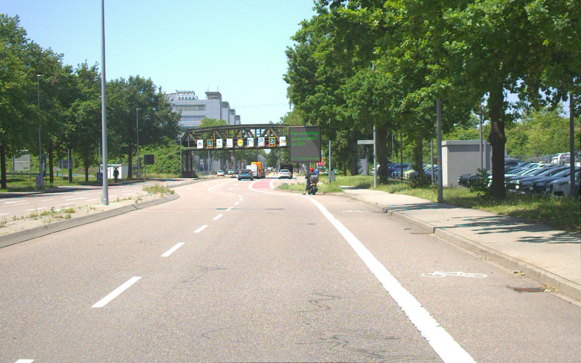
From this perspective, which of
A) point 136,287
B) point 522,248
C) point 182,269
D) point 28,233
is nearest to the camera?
point 136,287

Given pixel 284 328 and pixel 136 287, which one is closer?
pixel 284 328

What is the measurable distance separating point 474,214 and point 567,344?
63.8ft

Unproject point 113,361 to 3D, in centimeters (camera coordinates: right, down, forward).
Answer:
(-137, 143, 813)

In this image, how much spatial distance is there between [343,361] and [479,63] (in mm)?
13534

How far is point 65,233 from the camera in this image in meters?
22.5

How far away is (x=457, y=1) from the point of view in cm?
2120

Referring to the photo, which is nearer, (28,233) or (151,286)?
(151,286)

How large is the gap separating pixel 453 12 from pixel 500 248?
18.3 feet

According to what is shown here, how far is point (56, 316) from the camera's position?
10.5 metres

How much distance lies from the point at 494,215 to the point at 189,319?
1837 cm

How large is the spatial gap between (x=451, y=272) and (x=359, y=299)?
11.0 ft

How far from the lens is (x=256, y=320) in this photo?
1034 centimetres

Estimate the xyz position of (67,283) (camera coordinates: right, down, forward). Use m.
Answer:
(-2.83, 1.35, 13.26)

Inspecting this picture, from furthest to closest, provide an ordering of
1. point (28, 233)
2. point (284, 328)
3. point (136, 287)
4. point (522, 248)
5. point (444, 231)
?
point (444, 231)
point (28, 233)
point (522, 248)
point (136, 287)
point (284, 328)

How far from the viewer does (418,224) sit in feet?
89.3

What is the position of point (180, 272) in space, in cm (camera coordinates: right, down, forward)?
(-154, 133, 1471)

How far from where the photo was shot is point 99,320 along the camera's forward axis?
10062 mm

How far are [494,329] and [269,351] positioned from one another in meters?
2.43

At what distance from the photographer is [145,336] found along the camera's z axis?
30.4ft

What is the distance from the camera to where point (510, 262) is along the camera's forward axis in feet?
52.8

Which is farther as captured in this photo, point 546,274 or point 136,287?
point 546,274

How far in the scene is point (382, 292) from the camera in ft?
41.6
